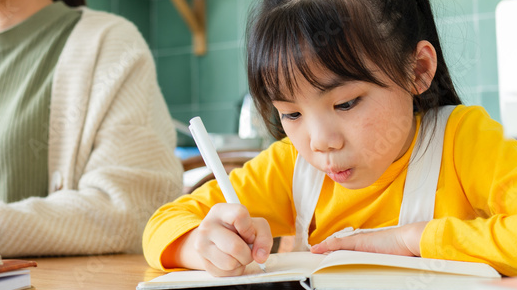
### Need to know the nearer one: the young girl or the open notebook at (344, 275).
the open notebook

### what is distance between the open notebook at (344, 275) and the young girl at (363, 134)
about 24.3cm

